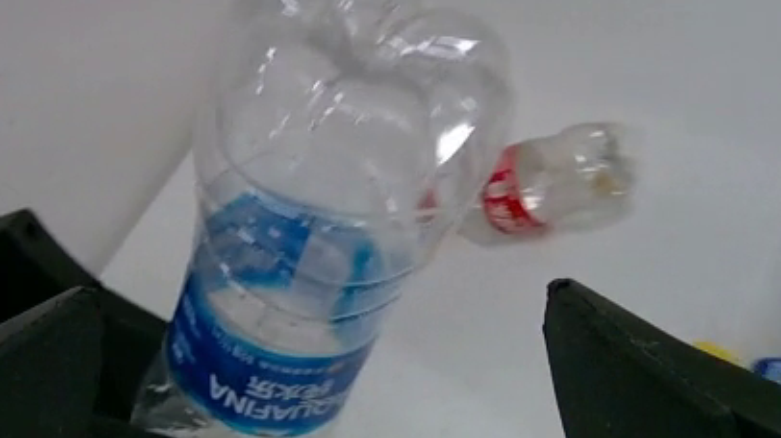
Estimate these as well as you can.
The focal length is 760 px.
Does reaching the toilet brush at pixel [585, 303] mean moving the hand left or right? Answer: I don't see a toilet brush.
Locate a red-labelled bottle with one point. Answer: [551, 181]
